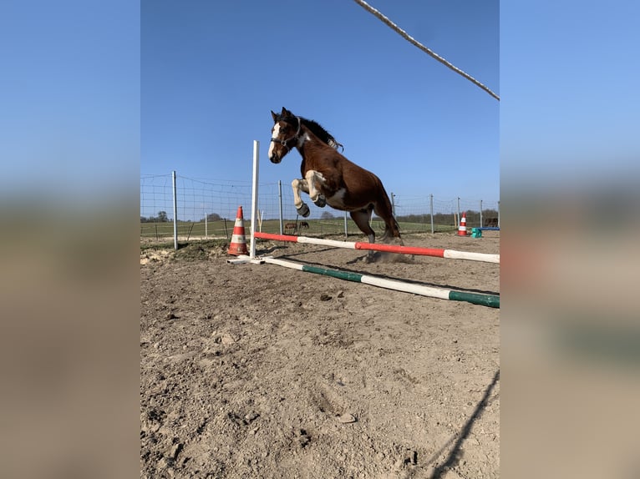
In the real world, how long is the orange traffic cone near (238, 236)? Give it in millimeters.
approx. 500 mm
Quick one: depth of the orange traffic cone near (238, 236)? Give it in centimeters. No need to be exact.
approx. 422 cm
